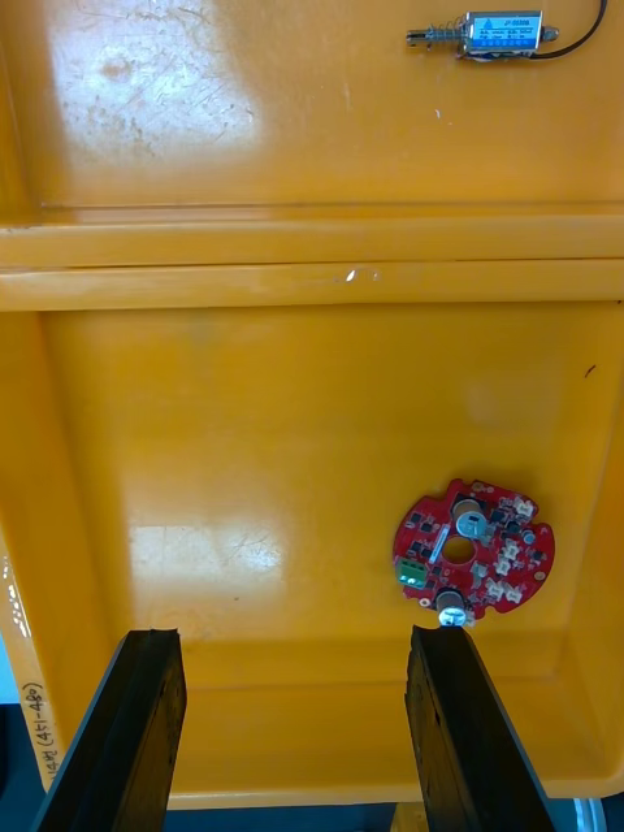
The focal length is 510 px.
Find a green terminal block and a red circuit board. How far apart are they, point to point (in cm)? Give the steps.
Green terminal block: at (408, 573), depth ≈ 29.9 cm
Red circuit board: at (512, 559), depth ≈ 29.2 cm
Offset in the image plane ≈ 5.9 cm
Depth offset = 29.9 - 29.2 = 0.7 cm
Distance = √(offset in the image plane² + depth offset²) = √(5.9² + 0.7²) = 5.9 cm
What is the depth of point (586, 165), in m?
0.233
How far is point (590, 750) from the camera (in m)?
0.307
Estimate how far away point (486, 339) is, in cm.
26.0
